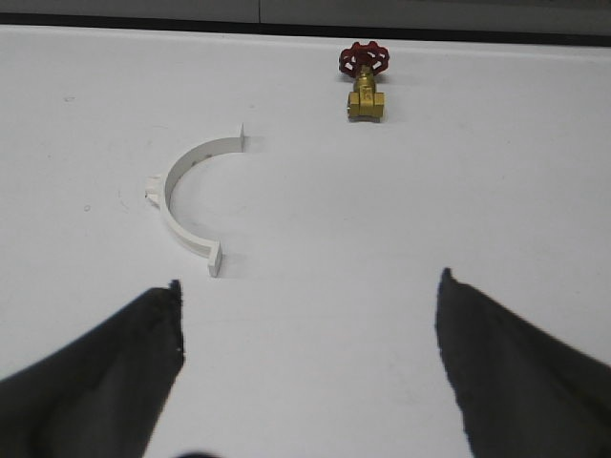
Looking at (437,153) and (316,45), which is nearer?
(437,153)

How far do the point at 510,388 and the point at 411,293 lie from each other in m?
0.291

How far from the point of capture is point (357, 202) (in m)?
0.418

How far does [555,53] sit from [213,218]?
0.434 m

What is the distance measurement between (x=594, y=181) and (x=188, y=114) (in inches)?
15.48

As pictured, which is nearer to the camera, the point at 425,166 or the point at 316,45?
the point at 425,166

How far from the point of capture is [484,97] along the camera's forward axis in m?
0.498

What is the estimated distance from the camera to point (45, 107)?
1.548ft

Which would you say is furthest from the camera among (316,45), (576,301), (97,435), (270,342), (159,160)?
(316,45)

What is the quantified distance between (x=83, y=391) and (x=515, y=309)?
1.157 feet

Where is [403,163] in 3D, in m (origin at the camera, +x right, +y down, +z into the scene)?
(0.092, -0.042, 0.445)

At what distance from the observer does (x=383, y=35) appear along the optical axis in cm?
55.6

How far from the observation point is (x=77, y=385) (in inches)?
2.89

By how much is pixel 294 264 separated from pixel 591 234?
0.255 m

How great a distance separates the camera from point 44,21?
1.799 feet

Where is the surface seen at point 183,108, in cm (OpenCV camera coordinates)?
(-12.5, -10.1, 47.8)

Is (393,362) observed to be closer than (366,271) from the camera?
Yes

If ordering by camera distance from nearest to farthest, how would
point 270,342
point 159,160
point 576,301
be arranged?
point 270,342, point 576,301, point 159,160

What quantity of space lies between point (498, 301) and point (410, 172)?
0.138m

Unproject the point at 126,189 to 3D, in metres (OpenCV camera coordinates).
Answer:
(-0.160, -0.016, 0.419)

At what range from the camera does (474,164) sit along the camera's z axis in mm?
446

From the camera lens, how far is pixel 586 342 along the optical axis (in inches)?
13.77

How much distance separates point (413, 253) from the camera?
0.390m
